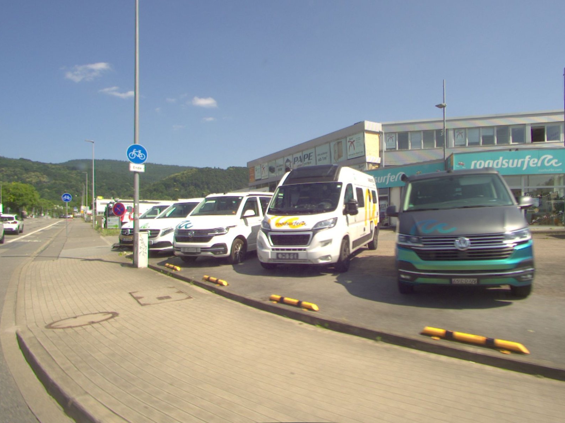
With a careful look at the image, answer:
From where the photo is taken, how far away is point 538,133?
1470 inches

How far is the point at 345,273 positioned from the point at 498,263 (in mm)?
3550

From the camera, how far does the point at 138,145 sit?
35.4ft

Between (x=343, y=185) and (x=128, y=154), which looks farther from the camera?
(x=128, y=154)

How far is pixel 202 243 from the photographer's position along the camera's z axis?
29.5 ft

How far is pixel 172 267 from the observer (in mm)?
9065

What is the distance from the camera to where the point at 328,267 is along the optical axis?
8387 mm

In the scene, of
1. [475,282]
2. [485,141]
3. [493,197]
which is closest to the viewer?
[475,282]

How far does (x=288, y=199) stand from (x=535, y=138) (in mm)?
42454

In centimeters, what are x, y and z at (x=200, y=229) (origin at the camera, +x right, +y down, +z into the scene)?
(-212, 46, 910)

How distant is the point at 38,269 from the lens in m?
10.3

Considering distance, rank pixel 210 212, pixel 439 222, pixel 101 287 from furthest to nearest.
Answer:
pixel 210 212 > pixel 101 287 > pixel 439 222

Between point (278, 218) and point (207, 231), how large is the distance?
7.32ft

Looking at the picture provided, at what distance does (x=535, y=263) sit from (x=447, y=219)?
119 cm

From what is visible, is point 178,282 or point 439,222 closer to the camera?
point 439,222

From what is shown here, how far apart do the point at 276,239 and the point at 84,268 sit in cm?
627

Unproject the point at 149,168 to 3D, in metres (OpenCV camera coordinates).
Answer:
(-4.02, -1.24, 10.71)

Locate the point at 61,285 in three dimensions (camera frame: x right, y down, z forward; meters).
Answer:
(-4.86, 1.58, 7.82)

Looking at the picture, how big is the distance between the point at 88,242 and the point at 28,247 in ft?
8.55

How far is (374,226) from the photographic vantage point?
1103 cm

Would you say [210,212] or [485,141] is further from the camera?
[485,141]

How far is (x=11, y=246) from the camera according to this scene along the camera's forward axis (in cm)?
1819

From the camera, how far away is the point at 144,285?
7603 mm
